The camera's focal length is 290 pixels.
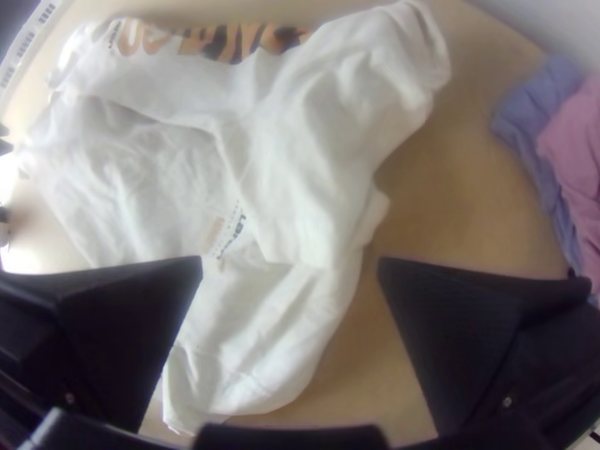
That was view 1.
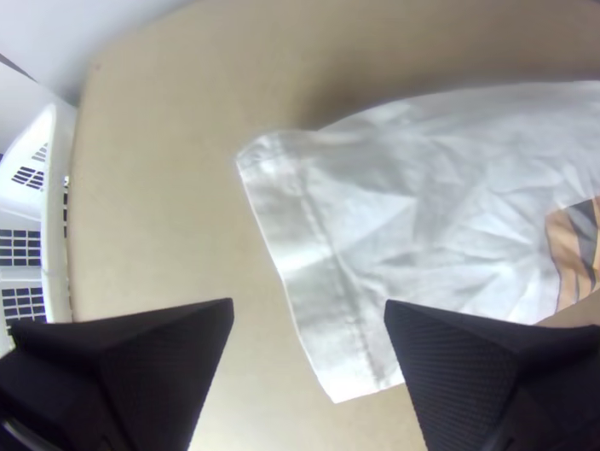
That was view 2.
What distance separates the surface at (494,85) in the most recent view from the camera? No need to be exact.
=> 18 cm.
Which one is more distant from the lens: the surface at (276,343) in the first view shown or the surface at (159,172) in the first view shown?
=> The surface at (159,172) in the first view shown.
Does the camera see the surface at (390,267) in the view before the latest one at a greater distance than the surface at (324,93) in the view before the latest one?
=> No.
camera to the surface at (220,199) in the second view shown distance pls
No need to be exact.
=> 21 cm.
